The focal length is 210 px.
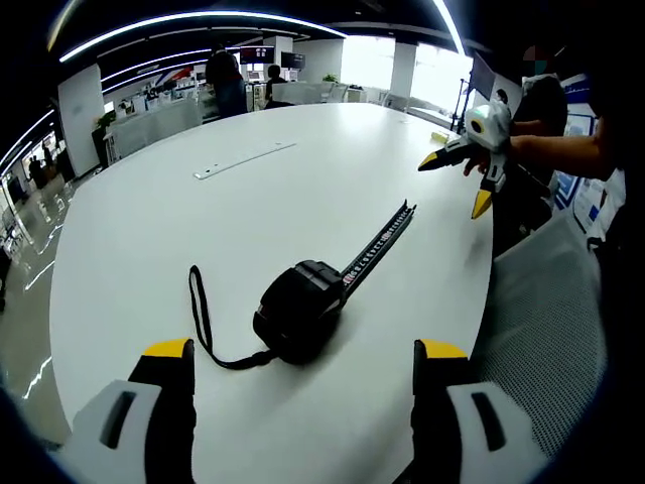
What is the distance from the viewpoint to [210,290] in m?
0.23

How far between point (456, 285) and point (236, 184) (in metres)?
0.43

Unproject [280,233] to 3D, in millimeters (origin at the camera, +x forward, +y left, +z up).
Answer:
(305, 46, 16)

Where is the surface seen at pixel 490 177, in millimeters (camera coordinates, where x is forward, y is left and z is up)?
(233, -276, 103)

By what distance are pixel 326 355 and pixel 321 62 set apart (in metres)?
7.15

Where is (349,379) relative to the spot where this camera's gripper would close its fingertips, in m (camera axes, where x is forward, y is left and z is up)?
(0.056, -0.031, -0.070)

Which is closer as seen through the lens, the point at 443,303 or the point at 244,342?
the point at 244,342

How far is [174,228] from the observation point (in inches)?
11.79

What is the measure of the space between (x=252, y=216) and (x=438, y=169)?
0.58 metres

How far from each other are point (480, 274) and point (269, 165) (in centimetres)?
48.3

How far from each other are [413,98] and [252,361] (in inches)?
236.83

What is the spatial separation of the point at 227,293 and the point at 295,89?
2.06m

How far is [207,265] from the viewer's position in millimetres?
255

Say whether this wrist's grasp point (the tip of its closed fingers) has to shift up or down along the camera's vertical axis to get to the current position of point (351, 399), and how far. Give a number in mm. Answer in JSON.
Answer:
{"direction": "down", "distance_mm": 85}

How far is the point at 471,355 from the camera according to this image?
0.610ft

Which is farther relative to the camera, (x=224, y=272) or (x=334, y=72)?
(x=334, y=72)

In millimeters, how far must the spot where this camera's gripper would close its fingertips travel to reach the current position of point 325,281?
51

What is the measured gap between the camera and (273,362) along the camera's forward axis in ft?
0.59

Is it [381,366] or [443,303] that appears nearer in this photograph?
[381,366]

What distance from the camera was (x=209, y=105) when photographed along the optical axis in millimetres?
2406

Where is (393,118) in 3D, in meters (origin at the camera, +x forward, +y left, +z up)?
(1.167, -0.538, 0.837)

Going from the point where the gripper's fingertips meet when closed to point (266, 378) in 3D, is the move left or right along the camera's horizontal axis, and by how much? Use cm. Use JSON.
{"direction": "left", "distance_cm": 4.7}

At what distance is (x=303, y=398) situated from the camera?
0.16 m

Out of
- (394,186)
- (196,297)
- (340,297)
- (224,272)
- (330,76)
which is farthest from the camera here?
(330,76)

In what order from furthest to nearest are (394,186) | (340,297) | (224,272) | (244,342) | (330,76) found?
(330,76) → (394,186) → (224,272) → (244,342) → (340,297)

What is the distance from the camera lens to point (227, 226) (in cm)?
31.0

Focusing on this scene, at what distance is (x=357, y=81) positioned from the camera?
4.67 meters
